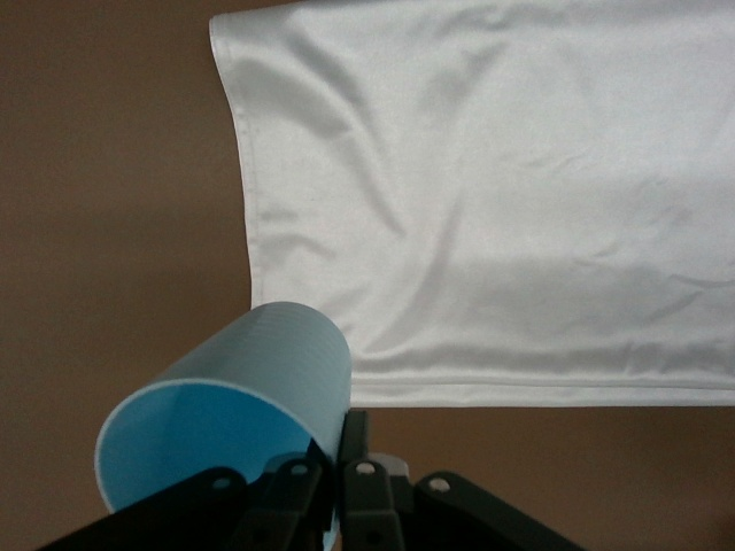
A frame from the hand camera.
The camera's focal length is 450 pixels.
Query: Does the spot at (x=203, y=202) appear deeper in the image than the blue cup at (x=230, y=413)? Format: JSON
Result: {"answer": true}
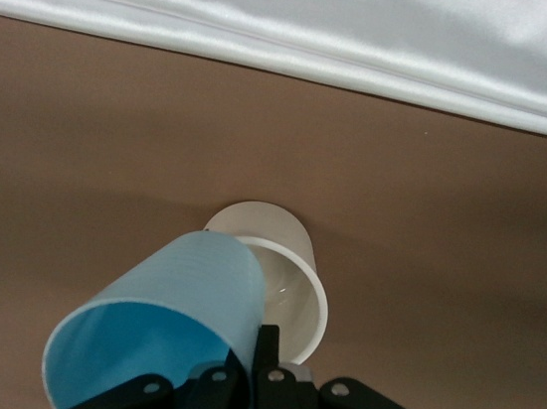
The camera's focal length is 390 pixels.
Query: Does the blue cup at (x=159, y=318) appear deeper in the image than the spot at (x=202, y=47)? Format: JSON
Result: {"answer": false}
